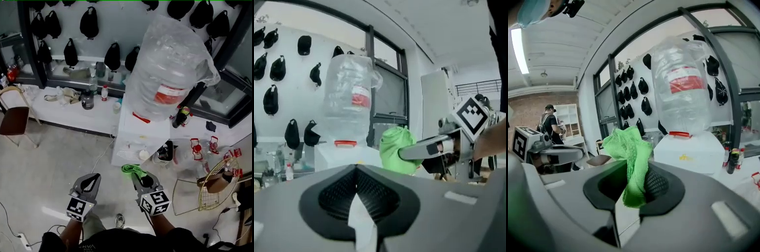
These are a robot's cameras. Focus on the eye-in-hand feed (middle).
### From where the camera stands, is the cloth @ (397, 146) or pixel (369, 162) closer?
the cloth @ (397, 146)

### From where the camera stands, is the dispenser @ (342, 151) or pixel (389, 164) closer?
pixel (389, 164)

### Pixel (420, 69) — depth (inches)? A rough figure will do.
around 68 inches

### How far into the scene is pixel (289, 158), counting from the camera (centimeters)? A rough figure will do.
around 68 centimeters

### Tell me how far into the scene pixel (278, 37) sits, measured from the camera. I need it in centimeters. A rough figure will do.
around 43 centimeters

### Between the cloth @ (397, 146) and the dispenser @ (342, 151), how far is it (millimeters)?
around 311 millimeters

